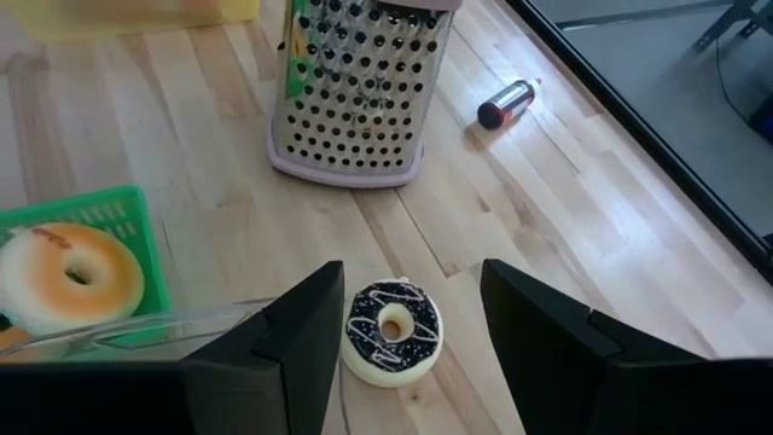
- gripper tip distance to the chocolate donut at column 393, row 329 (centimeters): 21.3
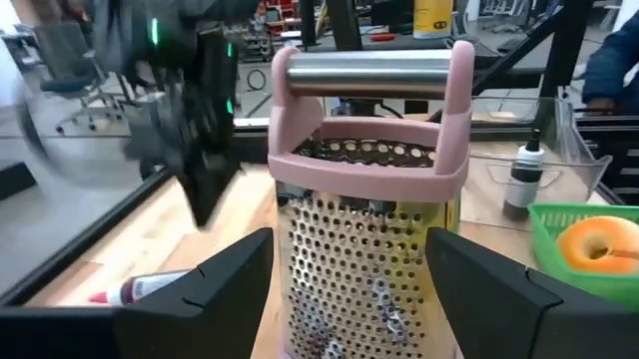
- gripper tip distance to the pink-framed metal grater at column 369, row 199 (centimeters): 6.4
